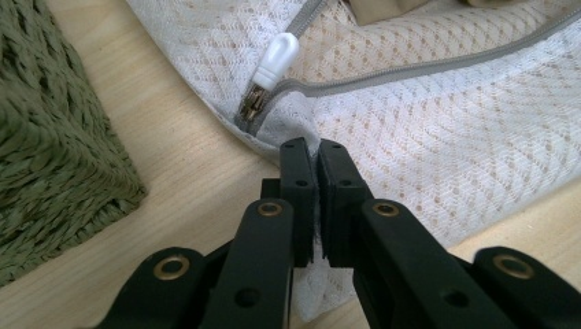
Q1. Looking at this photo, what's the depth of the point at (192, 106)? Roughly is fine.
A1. roughly 118 mm

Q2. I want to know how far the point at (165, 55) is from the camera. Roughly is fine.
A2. roughly 121 mm

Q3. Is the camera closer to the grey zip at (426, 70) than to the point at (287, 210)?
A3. no

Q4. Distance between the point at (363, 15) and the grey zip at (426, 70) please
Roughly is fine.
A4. roughly 36 mm

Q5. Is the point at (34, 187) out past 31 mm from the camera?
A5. yes

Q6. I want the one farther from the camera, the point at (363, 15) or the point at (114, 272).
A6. the point at (363, 15)

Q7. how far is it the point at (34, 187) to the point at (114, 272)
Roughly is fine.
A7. roughly 44 mm

